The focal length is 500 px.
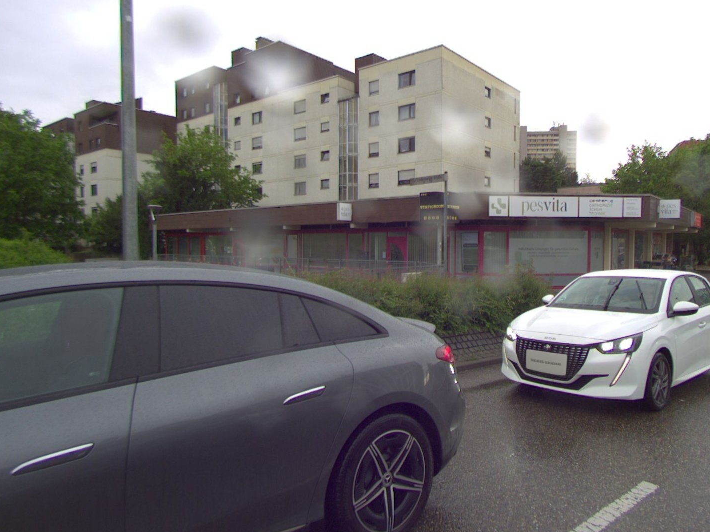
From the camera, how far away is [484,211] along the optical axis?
19998 mm

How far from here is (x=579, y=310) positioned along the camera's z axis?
562 centimetres

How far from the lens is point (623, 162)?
138 feet

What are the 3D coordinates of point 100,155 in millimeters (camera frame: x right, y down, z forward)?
(-30552, -12800, 61536)

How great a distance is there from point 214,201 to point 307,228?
23009 millimetres

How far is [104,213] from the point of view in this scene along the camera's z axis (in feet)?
189

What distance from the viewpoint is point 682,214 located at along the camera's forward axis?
85.8ft

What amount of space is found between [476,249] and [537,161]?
4973 centimetres

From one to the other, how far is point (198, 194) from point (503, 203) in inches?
1103

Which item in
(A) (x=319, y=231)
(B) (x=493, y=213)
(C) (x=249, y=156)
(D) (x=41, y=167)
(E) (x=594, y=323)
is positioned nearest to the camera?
(E) (x=594, y=323)

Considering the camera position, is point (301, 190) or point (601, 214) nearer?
point (601, 214)

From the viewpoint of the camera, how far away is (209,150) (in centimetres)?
4018

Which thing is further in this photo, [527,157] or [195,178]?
[527,157]

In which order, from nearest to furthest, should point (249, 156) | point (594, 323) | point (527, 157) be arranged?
point (594, 323) < point (249, 156) < point (527, 157)

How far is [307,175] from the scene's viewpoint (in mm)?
50669

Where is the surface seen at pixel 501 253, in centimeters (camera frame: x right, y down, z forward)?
(646, -54, 2143)

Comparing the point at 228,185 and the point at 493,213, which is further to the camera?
the point at 228,185

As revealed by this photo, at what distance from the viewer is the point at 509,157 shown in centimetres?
4933

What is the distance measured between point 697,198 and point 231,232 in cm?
3618

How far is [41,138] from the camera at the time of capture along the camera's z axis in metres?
37.4

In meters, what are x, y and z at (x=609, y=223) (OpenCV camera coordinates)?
(12.22, -1.96, 23.07)

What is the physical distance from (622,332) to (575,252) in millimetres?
18084

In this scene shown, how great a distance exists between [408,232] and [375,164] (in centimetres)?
2203
